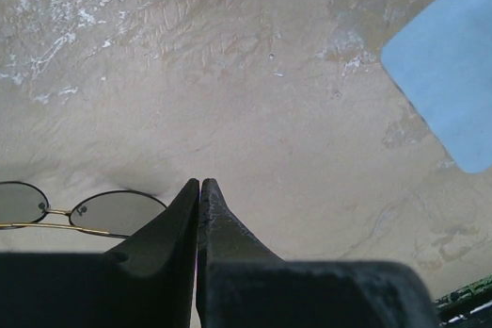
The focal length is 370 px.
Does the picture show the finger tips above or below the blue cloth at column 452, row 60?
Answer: below
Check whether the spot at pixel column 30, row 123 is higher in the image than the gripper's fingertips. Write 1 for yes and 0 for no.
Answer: 1
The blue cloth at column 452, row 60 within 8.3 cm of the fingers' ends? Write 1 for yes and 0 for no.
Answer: 0
